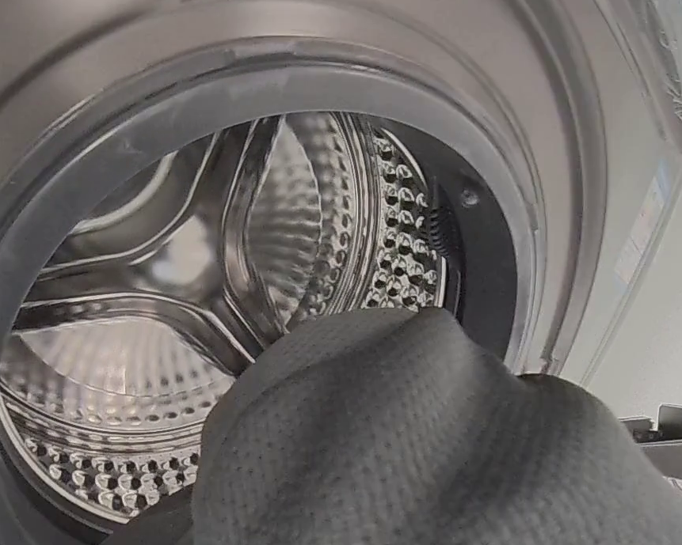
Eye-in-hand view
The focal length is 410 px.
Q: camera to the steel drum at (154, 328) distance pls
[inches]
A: 16.4
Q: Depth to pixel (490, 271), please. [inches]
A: 9.8
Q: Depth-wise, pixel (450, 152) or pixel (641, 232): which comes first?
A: pixel (450, 152)
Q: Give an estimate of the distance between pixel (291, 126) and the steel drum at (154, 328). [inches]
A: 10.5
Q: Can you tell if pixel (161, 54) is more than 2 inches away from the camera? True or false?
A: true
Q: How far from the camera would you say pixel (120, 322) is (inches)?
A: 15.6
